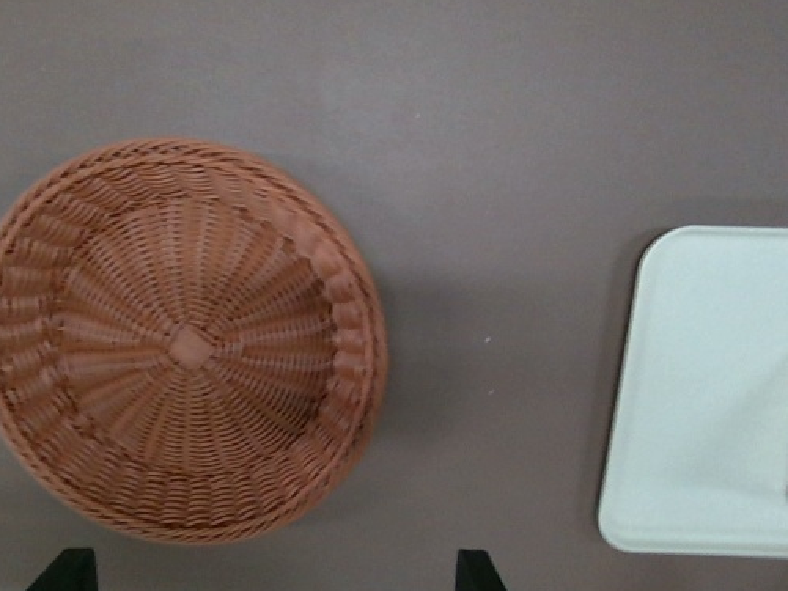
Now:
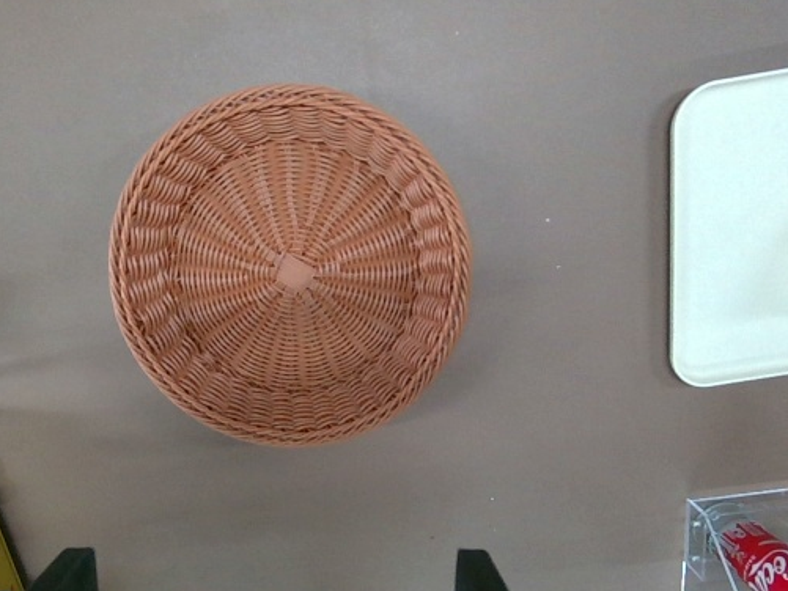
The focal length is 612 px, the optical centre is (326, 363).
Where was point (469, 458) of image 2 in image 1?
[361, 577]
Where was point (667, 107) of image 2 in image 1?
[640, 242]
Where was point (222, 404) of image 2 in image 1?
[84, 478]
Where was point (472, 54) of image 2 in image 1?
[431, 143]
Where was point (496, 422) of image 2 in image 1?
[396, 544]
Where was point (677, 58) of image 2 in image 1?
[656, 192]
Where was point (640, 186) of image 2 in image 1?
[595, 322]
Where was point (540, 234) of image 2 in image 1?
[476, 353]
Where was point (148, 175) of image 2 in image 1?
[30, 212]
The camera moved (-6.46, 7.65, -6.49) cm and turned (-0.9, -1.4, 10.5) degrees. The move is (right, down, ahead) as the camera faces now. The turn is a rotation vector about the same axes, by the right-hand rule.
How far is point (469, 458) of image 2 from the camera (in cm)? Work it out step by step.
In image 1: (361, 577)
Lens distortion: small
Without the rotation = (361, 577) rotated by (0.9, 1.4, -10.5) degrees = (413, 556)
Parallax in y = 556 - 458 = 98 px
Pixels from centre = 556 - 363 = 193 px
Depth = (focal length * move down - pixels from centre * move ahead) / parallax = (612 * 7.65 - 193 * (-6.49)) / 98 = (4681.8 - (-1252.57)) / 98 = 5934.37 / 98 = 60.6 cm
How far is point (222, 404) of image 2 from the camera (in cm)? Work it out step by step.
In image 1: (84, 478)
Lens distortion: small
Without the rotation = (84, 478) rotated by (0.9, 1.4, -10.5) degrees = (126, 507)
Parallax in y = 507 - 404 = 103 px
Pixels from centre = 507 - 363 = 144 px
Depth = (focal length * move down - pixels from centre * move ahead) / parallax = (612 * 7.65 - 144 * (-6.49)) / 103 = (4681.8 - (-934.56)) / 103 = 5616.36 / 103 = 54.5 cm
